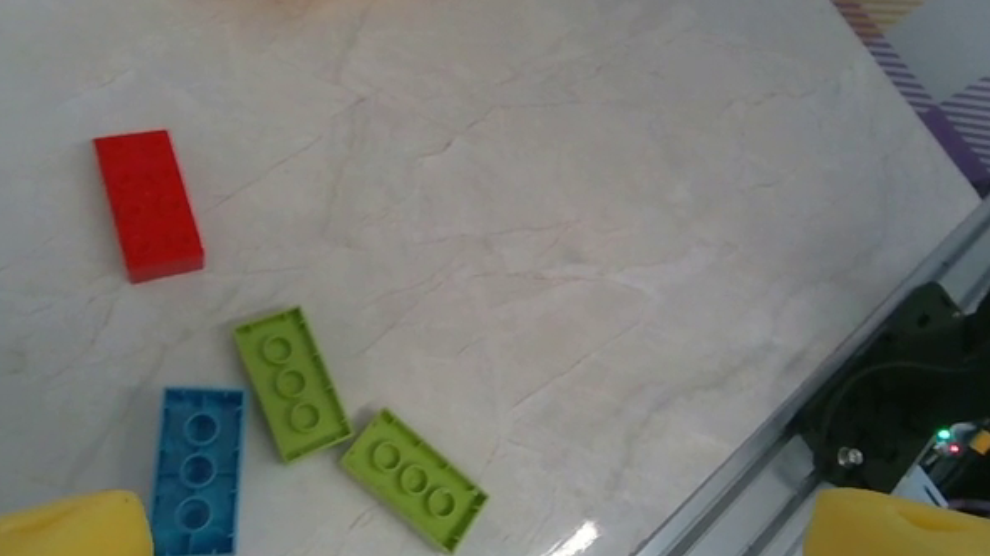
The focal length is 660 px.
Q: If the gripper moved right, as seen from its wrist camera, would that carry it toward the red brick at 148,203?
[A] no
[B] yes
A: [A] no
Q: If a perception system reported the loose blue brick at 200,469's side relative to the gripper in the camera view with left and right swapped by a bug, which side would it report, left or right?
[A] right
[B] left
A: [A] right
